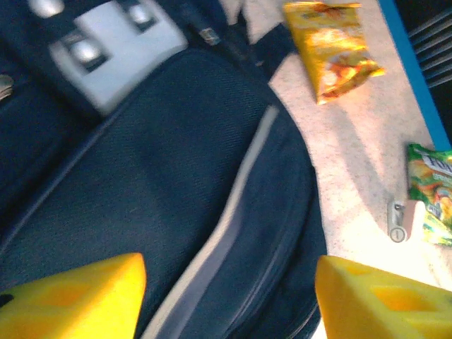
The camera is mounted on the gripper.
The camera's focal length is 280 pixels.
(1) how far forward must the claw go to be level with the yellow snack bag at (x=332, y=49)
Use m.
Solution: 0.356 m
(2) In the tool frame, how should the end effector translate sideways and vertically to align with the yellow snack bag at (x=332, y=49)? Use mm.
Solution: 142 mm right / 48 mm up
